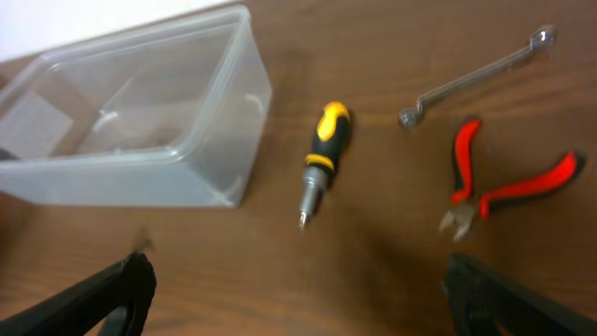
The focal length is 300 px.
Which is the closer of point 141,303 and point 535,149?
point 141,303

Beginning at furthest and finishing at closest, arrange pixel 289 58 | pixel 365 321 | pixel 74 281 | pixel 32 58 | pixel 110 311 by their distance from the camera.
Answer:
pixel 32 58 → pixel 289 58 → pixel 74 281 → pixel 365 321 → pixel 110 311

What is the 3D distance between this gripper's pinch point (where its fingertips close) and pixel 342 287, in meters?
0.135

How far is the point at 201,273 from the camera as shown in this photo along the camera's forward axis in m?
0.256

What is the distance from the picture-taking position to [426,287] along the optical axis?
19.9 cm

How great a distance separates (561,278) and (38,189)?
448mm

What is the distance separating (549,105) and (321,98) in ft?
0.663

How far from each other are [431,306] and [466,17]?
1.032 ft

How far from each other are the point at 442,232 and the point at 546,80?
17.2 cm

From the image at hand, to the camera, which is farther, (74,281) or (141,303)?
(74,281)

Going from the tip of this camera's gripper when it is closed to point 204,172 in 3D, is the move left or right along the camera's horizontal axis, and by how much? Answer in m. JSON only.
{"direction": "left", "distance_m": 0.071}

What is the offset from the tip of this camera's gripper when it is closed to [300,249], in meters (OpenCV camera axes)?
(0.004, 0.031, 0.146)

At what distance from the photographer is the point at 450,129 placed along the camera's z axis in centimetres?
26.2

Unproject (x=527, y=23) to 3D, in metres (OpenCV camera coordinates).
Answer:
(0.235, -0.145, 0.304)

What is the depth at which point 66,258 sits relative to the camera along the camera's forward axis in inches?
12.33

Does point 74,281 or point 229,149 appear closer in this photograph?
point 229,149

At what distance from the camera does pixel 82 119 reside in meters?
0.418

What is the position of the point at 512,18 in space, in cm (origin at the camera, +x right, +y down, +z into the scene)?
(22.8, -15.6, 31.5)

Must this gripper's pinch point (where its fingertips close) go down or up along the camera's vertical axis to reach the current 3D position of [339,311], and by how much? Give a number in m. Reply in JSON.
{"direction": "down", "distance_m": 0.064}

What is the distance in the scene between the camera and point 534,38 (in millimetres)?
289

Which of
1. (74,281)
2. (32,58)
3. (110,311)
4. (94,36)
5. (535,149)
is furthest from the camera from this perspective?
(32,58)

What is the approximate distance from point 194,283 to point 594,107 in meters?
0.348

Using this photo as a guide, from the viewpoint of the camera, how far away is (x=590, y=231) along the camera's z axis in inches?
7.45

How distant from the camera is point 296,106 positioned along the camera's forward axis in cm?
33.9

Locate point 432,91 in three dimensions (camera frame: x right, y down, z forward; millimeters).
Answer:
(132, -72, 291)

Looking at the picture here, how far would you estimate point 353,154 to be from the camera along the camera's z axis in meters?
0.278

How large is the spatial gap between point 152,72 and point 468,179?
35.2cm
